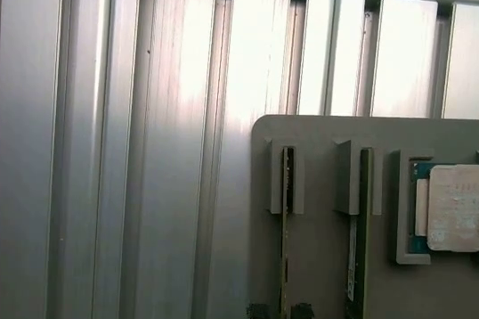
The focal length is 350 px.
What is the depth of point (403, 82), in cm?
19.0
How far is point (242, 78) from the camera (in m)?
0.188
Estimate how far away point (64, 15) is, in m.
0.185
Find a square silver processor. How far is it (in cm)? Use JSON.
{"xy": [467, 196], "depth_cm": 17.2}
